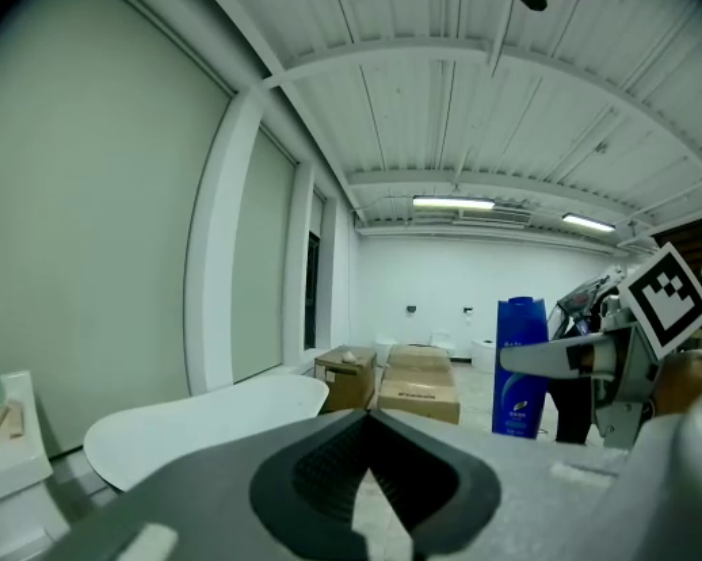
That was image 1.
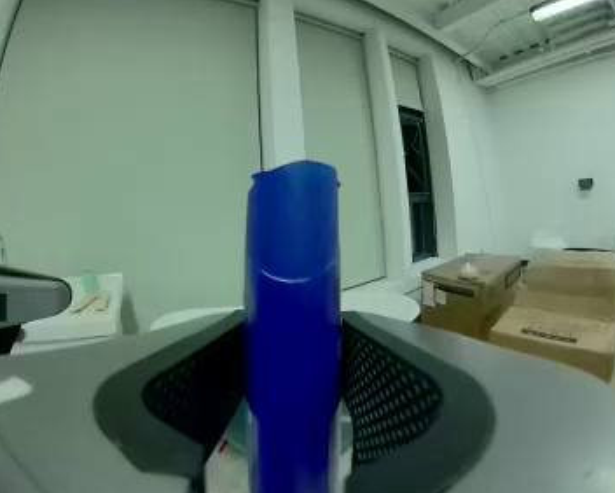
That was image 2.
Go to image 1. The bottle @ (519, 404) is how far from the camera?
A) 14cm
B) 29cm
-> A
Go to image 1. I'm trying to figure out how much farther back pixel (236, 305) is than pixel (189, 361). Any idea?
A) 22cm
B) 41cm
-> B
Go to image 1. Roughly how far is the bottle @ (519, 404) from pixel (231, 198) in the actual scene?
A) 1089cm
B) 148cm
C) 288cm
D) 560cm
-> B
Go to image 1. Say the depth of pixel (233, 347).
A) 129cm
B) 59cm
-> A
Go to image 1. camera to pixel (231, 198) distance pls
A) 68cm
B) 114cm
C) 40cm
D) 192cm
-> B
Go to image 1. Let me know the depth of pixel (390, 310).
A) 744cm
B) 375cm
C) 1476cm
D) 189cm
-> B
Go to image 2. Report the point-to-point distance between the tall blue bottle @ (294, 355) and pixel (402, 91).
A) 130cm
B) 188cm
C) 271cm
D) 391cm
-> C
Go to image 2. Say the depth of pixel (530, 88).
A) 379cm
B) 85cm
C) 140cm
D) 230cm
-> D
